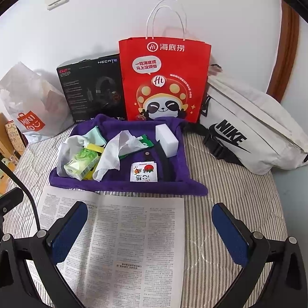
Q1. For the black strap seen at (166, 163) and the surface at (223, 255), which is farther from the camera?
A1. The black strap seen at (166, 163), I'd say.

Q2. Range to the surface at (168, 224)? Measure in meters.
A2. The camera is 0.271 meters from the surface at (168, 224).

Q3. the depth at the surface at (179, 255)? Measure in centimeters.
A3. I'd estimate 22.7 centimeters.

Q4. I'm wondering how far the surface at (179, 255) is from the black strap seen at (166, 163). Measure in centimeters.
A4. 21.7 centimeters or so.

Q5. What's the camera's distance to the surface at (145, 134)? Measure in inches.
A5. Somewhere near 17.3 inches.

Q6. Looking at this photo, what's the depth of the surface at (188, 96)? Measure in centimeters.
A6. Around 38.1 centimeters.

